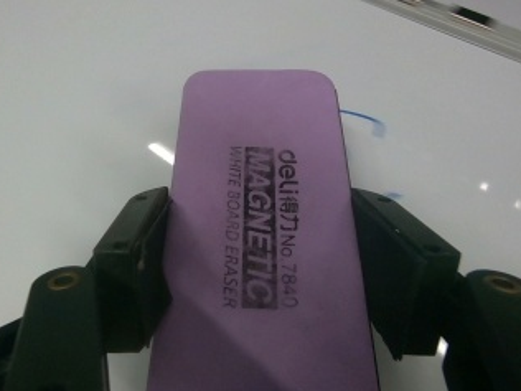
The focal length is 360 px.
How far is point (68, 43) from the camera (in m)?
0.17
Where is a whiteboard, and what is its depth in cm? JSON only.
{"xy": [27, 89], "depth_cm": 16.1}
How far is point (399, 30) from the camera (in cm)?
16.8
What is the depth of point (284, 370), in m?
0.07
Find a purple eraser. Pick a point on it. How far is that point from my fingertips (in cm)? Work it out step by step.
Where the fingertips would meet: pixel (250, 218), depth ≈ 11.2 cm
Purple eraser: pixel (262, 334), depth ≈ 7.4 cm
Forward = object depth − fingertip depth = 7.4 − 11.2 = -3.8 cm
Right of the fingertips ≈ 0.0 cm
Down from the fingertips ≈ 2.2 cm
Total distance = √(forward² + right² + down²) = √((-3.8)² + 0.0² + 2.2²) = 4.4 cm
